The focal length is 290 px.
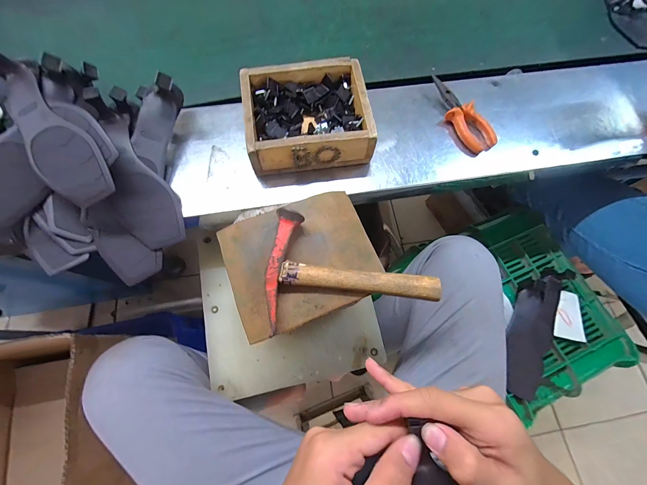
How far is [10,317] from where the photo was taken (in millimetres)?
1034

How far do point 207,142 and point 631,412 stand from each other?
1646 millimetres

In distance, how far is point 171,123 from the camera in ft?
1.405

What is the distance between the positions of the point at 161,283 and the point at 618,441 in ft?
5.787

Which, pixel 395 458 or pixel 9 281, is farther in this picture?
pixel 9 281

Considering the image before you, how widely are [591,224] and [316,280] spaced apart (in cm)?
58.1

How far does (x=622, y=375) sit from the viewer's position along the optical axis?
109.2cm

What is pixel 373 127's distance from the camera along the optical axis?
401 mm

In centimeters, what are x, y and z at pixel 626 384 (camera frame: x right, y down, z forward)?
(113.6, 53.2, 108.3)

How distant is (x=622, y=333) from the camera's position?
1.906 feet

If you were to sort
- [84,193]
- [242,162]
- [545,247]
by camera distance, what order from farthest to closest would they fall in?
[545,247] > [242,162] > [84,193]

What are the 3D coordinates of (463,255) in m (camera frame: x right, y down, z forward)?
(0.227, 0.022, 0.468)

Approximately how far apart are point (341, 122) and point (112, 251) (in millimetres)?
370

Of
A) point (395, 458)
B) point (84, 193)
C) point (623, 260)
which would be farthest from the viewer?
point (623, 260)

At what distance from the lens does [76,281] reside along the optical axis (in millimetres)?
1063

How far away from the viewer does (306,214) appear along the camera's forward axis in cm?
38.5

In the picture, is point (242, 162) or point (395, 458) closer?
point (395, 458)

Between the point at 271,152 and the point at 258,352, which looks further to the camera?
the point at 258,352

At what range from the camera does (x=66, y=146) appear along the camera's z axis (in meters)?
0.354

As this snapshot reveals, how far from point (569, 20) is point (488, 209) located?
0.540m

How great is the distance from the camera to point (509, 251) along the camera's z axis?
2.083ft

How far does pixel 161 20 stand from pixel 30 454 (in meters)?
1.006

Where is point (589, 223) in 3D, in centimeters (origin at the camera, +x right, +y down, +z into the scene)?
(52.1, -3.7, 56.5)
